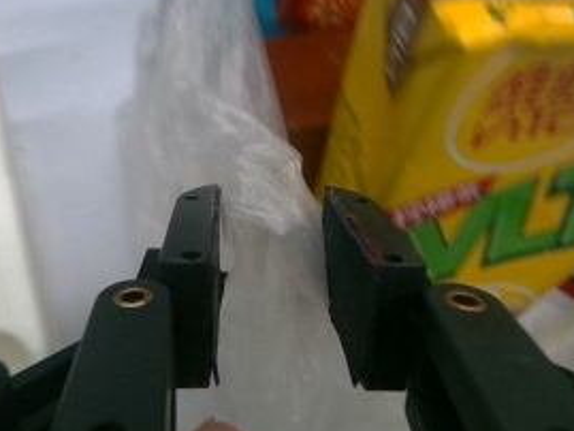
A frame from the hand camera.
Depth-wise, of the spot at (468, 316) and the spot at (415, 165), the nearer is the spot at (468, 316).
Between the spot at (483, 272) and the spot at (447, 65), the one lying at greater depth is the spot at (483, 272).
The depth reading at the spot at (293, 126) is 4.7 inches.
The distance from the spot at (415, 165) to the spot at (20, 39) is 9.3 inches.
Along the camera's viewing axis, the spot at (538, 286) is 5.4 inches out.
